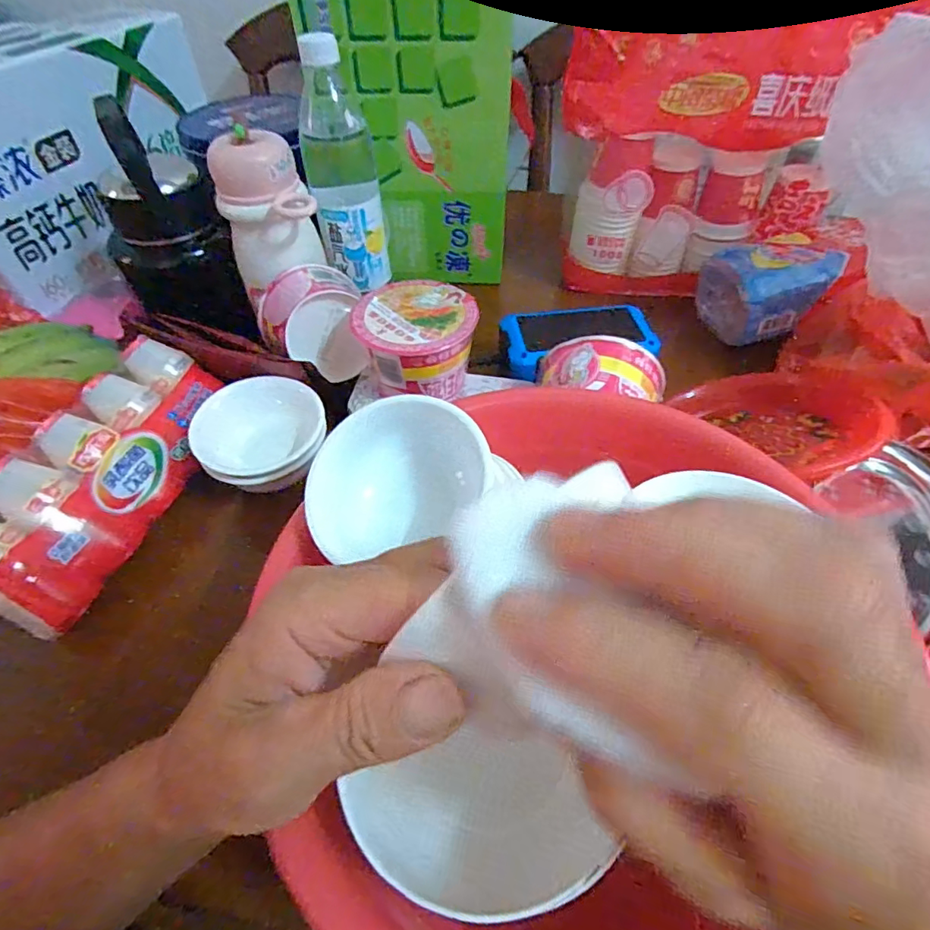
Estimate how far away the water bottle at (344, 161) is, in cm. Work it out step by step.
Edges: (315, 32), (362, 293)
Physical span ≈ 24.9 cm
Span in the image = √((362 - 315)² + (293 - 32)²) = 265 px
Focal length ≈ 530 px
Distance from the camera = focal length · physical span / span in the image = 530 · 24.9 / 265 = 49.8 cm
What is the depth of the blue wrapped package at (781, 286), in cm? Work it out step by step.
Edges: (694, 303), (847, 264)
Physical span ≈ 15.5 cm
Span in the image = √((847 - 694)² + (303 - 264)²) = 158 px
Distance from the camera = focal length · physical span / span in the image = 530 · 15.5 / 158 = 52.0 cm
